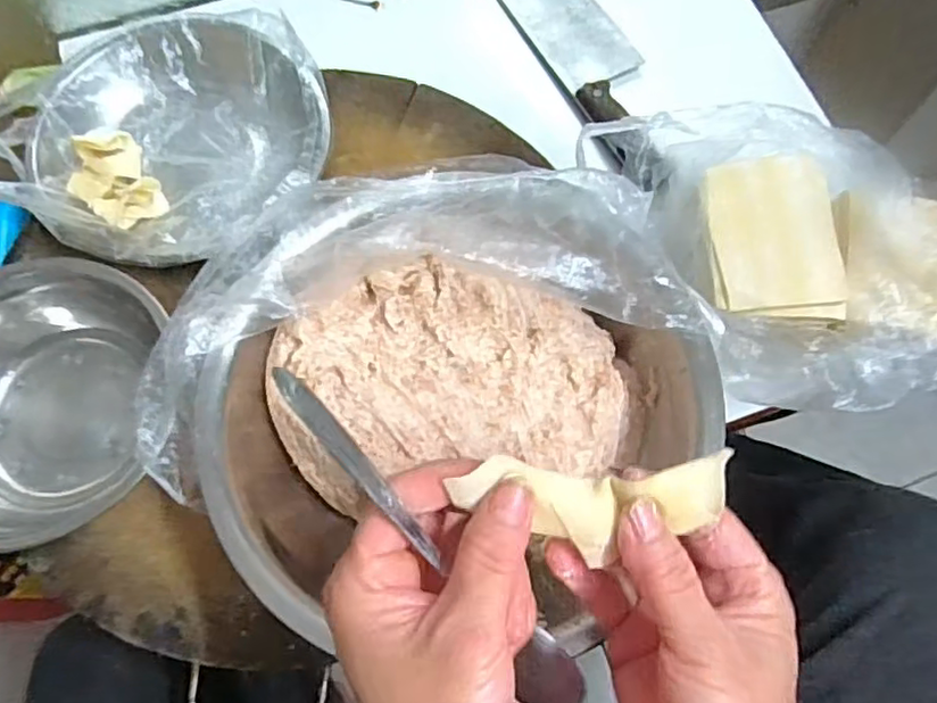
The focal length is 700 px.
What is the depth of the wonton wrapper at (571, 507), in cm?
26.0
